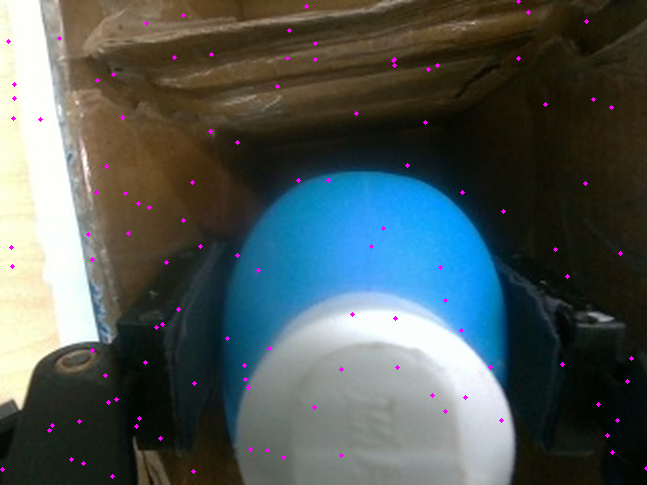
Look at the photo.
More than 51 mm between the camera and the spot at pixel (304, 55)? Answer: Yep
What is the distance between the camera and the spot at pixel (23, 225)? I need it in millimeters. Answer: Approx. 261 mm
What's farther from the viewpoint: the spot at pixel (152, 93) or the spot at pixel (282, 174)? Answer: The spot at pixel (282, 174)
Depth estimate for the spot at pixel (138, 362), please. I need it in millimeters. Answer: Approx. 66 mm
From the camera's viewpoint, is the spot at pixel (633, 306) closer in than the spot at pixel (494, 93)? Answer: Yep
